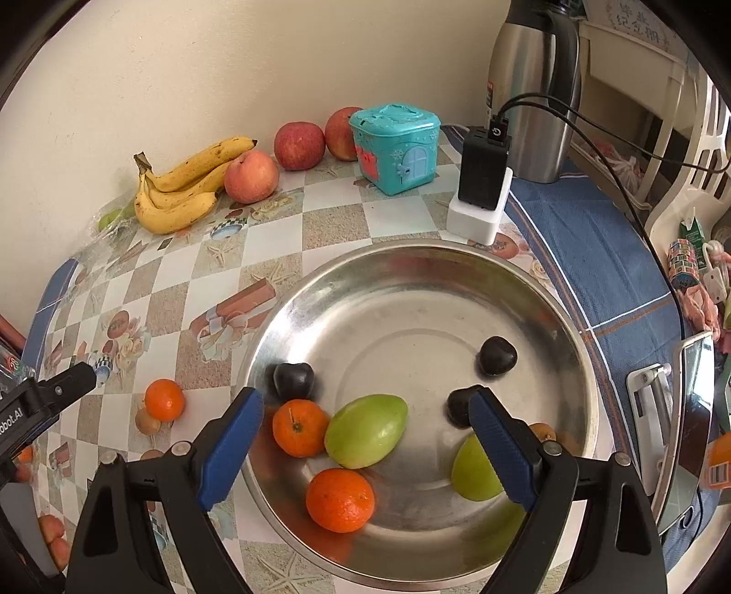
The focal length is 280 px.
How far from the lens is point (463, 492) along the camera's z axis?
126mm

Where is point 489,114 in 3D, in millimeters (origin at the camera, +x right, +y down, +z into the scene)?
(164, -263, 273)

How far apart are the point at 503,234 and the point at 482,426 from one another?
0.712 feet

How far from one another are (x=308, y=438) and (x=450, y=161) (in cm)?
35.9

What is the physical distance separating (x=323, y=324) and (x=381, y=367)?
2.14 inches

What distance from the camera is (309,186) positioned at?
322mm

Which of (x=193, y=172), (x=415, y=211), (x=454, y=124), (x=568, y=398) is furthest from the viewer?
(x=454, y=124)

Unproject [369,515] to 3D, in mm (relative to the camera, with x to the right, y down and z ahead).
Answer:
(3, 111, 126)

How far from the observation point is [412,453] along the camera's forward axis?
0.16 m

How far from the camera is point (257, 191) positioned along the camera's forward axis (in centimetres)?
30.0

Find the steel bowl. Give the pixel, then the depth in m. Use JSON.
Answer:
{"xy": [567, 329], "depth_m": 0.154}

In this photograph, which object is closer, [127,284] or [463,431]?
[463,431]

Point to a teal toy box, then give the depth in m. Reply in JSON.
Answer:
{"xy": [395, 149], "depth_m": 0.239}

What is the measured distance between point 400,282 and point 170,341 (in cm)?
22.8

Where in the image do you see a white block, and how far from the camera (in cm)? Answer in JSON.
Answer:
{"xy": [474, 220], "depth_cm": 22.7}

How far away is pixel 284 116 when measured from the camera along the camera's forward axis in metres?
0.35

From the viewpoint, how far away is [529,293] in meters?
0.18

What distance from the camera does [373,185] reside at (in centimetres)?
30.5

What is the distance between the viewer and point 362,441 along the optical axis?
0.457ft

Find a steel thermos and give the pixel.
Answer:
(532,87)
